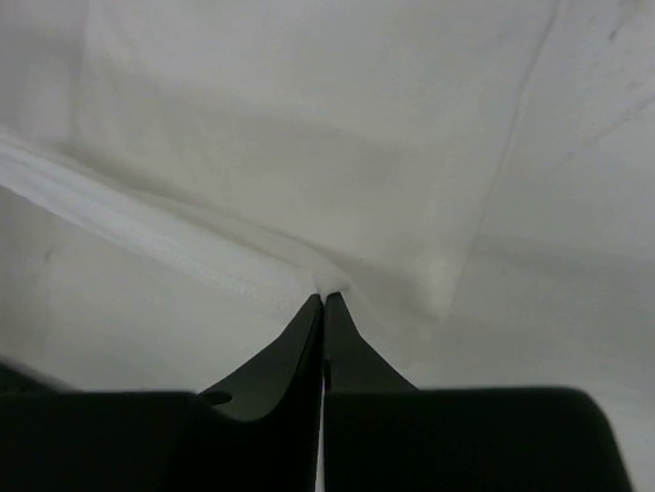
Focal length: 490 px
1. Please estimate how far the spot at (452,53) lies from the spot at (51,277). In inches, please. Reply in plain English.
Looks like 15.5 inches.
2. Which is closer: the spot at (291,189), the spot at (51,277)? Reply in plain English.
The closer one is the spot at (291,189).
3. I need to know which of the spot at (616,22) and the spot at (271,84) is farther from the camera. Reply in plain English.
The spot at (271,84), it's more distant.
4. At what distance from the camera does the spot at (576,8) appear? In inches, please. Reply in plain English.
Around 7.5 inches.
